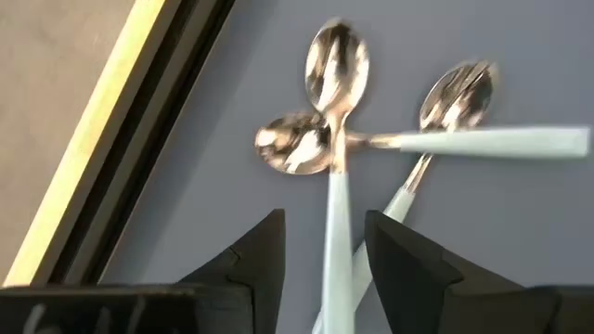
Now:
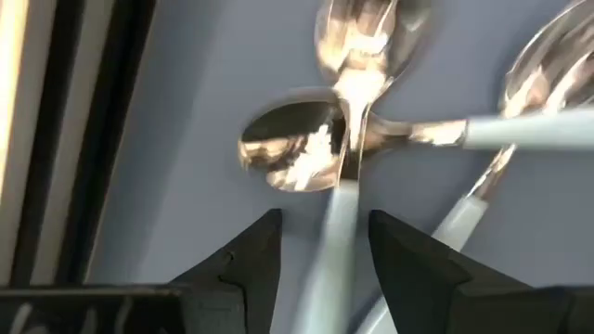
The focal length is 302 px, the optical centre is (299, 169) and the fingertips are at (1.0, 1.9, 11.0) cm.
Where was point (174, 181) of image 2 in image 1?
[206, 164]
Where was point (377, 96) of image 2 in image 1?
[347, 114]
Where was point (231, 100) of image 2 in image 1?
[251, 110]
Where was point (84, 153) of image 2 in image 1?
[149, 140]
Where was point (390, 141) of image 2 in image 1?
[353, 143]
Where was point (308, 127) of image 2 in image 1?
[303, 130]
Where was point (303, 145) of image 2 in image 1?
[298, 141]
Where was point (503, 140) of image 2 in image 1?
[424, 146]
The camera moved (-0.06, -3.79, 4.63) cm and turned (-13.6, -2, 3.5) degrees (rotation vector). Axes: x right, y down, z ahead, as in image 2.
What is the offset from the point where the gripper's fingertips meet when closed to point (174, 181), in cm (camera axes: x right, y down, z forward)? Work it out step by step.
Same point in image 1: (206, 164)
Lens distortion: small
Without the rotation = (206, 164) rotated by (13.6, 2, -3.5) degrees = (212, 97)
Disparity in y = 97 − 181 = -84 px
Pixels from centre = 97 − 169 = -72 px
Depth = (focal length × move down − pixels from centre × move ahead) / disparity = (302 × (-3.79) − (-72) × 4.63) / (-84) = (-1144.58 − (-333.36)) / (-84) = -811.22 / (-84) = 9.7 cm
Right of the camera = (x − centre x) × depth / focal length = (174 − 299) × 9.7 / 302 = -4.0 cm
Down from the camera = (y − centre y) × depth / focal length = (181 − 169) × 9.7 / 302 = 0.4 cm
Offset = (right, down, depth) − fingertips = (-4.0, 0.4, 9.7) − (1.0, 1.9, 11.0) = (-5.0, -1.5, -1.3) cm
Would closing now pinch that exact spot? no
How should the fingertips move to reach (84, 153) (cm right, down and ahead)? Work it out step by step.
Same point in image 1: (149, 140)
Lens distortion: small
Without the rotation = (149, 140) rotated by (13.6, 2, -3.5) degrees = (151, 75)
Disparity in y = 75 − 153 = -78 px
Pixels from centre = 75 − 169 = -94 px
Depth = (focal length × move down − pixels from centre × move ahead) / disparity = (302 × (-3.79) − (-94) × 4.63) / (-78) = (-1144.58 − (-435.22)) / (-78) = -709.36 / (-78) = 9.1 cm
Right of the camera = (x − centre x) × depth / focal length = (84 − 299) × 9.1 / 302 = -6.5 cm
Down from the camera = (y − centre y) × depth / focal length = (153 − 169) × 9.1 / 302 = -0.5 cm
Offset = (right, down, depth) − fingertips = (-6.5, -0.5, 9.1) − (1.0, 1.9, 11.0) = (-7.5, -2.4, -1.9) cm
Would closing now pinch that exact spot? no
